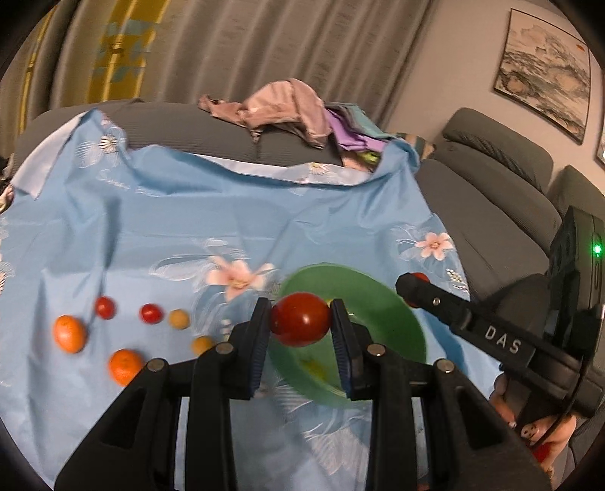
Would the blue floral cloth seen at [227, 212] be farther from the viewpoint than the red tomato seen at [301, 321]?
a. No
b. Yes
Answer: b
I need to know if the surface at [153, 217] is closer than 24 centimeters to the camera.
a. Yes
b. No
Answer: b
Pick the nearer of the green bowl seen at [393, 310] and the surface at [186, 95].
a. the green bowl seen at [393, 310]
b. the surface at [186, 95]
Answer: a
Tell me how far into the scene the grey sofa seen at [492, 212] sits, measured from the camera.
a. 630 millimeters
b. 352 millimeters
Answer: a
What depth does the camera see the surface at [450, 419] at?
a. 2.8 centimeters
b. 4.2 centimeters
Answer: b
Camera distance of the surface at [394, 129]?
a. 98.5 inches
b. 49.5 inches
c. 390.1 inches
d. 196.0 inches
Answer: b
